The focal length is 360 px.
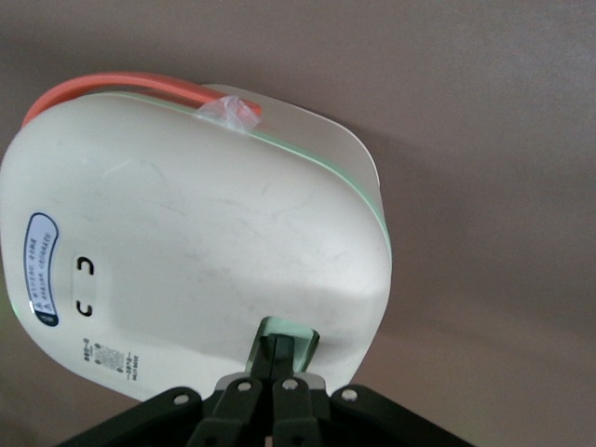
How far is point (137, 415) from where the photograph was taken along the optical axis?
9.4 centimetres

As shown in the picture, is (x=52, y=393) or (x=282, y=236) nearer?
(x=282, y=236)

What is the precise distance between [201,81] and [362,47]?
0.444 ft

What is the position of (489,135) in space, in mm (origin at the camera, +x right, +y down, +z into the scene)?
(146, -69, 277)

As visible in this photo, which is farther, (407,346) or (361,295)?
(407,346)

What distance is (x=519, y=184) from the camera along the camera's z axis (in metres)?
0.288

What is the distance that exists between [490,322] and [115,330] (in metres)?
0.322

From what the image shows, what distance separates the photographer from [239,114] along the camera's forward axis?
146mm

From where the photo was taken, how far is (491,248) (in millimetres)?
312

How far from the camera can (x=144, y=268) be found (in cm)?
15.0

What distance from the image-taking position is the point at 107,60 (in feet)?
1.016

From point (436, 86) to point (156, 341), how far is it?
25.5 centimetres

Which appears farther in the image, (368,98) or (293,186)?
(368,98)

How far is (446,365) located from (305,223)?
0.313 m

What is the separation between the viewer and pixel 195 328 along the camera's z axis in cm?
15.8

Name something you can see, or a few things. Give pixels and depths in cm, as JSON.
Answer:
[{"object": "small pale-green button", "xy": [306, 331], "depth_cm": 15.0}]

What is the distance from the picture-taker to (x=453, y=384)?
378 millimetres

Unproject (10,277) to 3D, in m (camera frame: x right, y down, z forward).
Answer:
(-0.141, 0.026, 0.172)
